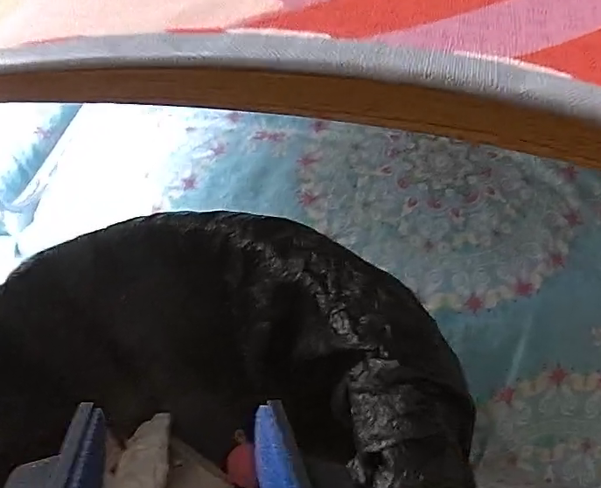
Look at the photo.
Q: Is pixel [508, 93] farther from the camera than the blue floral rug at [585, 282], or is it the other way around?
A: The blue floral rug at [585, 282].
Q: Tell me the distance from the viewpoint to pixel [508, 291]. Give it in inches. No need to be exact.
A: 14 inches.
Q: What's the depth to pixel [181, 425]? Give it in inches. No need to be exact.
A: 12 inches.
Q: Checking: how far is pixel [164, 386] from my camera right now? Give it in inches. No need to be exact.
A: 12 inches.
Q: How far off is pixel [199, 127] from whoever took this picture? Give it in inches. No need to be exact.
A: 19 inches.
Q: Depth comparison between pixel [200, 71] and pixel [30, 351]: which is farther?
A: Pixel [30, 351].
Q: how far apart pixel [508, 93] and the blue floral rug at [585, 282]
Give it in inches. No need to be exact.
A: 12 inches.
